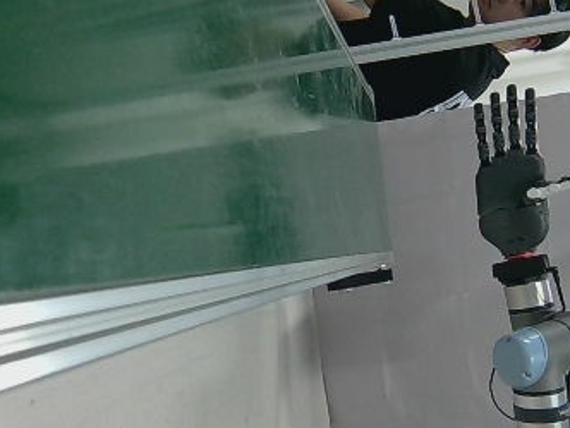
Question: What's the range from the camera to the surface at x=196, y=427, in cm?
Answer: 86.5 centimetres

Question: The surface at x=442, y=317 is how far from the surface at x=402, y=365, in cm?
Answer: 12.7 centimetres

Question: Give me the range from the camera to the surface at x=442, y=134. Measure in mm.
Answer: 1601 millimetres

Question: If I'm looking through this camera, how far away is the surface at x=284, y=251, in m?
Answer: 0.483 metres

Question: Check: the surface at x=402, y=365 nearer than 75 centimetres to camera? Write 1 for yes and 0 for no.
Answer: 0

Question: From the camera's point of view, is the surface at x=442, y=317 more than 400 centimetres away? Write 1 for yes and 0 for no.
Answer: 0

